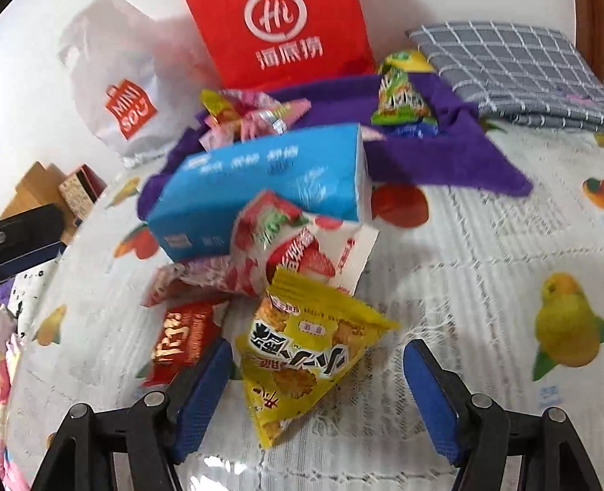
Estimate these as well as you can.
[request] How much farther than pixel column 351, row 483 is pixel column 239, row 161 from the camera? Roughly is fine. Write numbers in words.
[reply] Ten centimetres.
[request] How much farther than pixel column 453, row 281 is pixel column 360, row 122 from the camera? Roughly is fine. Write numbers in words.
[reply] Fifteen centimetres.
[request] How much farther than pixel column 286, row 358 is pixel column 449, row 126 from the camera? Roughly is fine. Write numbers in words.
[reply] Fourteen centimetres.
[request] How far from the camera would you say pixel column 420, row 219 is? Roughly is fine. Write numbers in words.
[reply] Nineteen centimetres.
